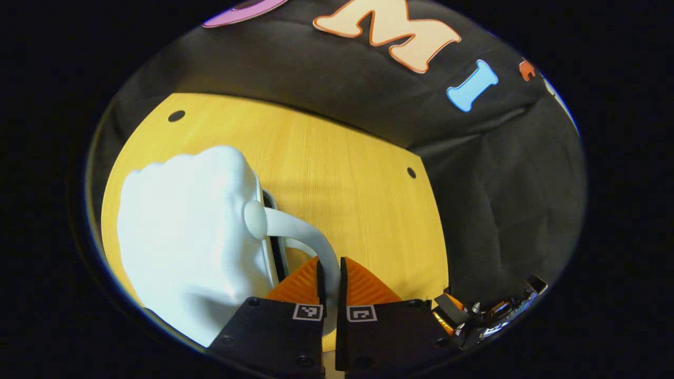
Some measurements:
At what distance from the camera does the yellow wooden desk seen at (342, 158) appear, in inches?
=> Depth: 18.1 inches.
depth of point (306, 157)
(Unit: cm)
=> It's roughly 39.7 centimeters from the lens.
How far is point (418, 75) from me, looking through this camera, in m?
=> Maybe 0.322 meters.
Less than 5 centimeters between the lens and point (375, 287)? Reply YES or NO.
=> NO.
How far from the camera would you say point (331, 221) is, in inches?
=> Its depth is about 14.1 inches.
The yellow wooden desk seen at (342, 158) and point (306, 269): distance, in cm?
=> Around 38.8 centimeters.
